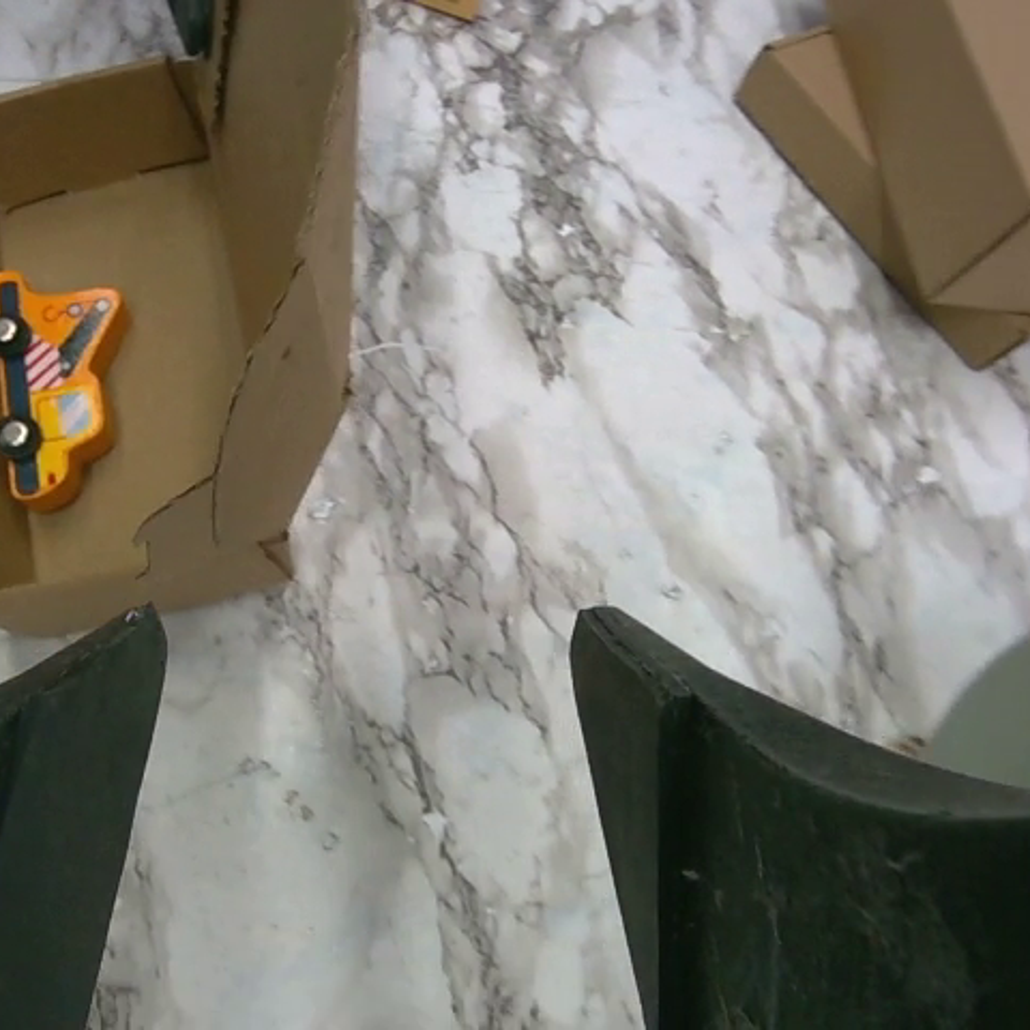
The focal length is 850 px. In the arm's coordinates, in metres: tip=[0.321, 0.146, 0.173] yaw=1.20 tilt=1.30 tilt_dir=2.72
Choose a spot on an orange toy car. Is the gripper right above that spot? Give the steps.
Orange toy car: pixel (54, 342)
Where the gripper would land: (293, 753)
Offset right in the picture ≈ -0.094 m
Offset up in the picture ≈ 0.136 m
Picture right, in the arm's axes = (cos(yaw), sin(yaw)) = (cos(1.20), sin(1.20)) = (0.362, 0.932)
Picture up, in the arm's axes = (-sin(yaw), cos(yaw)) = (-0.932, 0.362)
Move = offset right × picture right + offset up × picture up = -0.094 × (0.362, 0.932) + 0.136 × (-0.932, 0.362) = (-0.161, -0.038) m
Goal = tip + move = (0.321, 0.146) + (-0.161, -0.038) = (0.160, 0.108) m
Length of the move = √((-0.161)² + (-0.038)²) = 0.165 m
Lined up (within 0.02 m)? 0.165 ≥ 0.02, so no
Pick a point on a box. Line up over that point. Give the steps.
Box: pixel (189, 183)
Where the gripper would land: (293, 753)
Offset right in the picture ≈ -0.053 m
Offset up in the picture ≈ 0.216 m
Picture right, in the arm's axes = (cos(yaw), sin(yaw)) = (cos(1.20), sin(1.20)) = (0.362, 0.932)
Picture up, in the arm's axes = (-sin(yaw), cos(yaw)) = (-0.932, 0.362)
Move = offset right × picture right + offset up × picture up = -0.053 × (0.362, 0.932) + 0.216 × (-0.932, 0.362) = (-0.220, 0.029) m
Goal = tip + move = (0.321, 0.146) + (-0.220, 0.029) = (0.101, 0.175) m
Length of the move = √((-0.220)² + 0.029²) = 0.222 m
Lined up to begin with (within 0.02 m)? 0.222 ≥ 0.02, so no
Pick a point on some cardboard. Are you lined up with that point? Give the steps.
Cardboard: pixel (970, 86)
Where the gripper would land: (293, 753)
Offset right in the picture ≈ 0.275 m
Offset up in the picture ≈ 0.273 m
Picture right, in the arm's axes = (cos(yaw), sin(yaw)) = (cos(1.20), sin(1.20)) = (0.362, 0.932)
Picture up, in the arm's axes = (-sin(yaw), cos(yaw)) = (-0.932, 0.362)
Move = offset right × picture right + offset up × picture up = 0.275 × (0.362, 0.932) + 0.273 × (-0.932, 0.362) = (-0.155, 0.355) m
Goal = tip + move = (0.321, 0.146) + (-0.155, 0.355) = (0.166, 0.501) m
Length of the move = √((-0.155)² + 0.355²) = 0.387 m
Lined up (within 0.02 m)? 0.387 ≥ 0.02, so no
